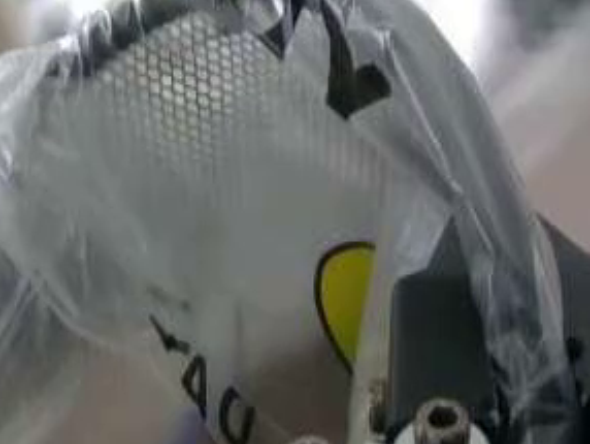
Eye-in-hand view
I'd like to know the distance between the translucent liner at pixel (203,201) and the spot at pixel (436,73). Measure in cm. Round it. 8 cm
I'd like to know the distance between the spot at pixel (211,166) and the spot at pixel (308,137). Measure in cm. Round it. 3 cm
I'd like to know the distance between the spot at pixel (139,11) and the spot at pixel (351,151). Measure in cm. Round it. 6 cm
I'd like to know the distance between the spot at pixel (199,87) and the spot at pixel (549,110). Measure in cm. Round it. 28 cm
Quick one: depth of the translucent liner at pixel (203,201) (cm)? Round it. 19 cm
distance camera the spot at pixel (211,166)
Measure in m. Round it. 0.18 m
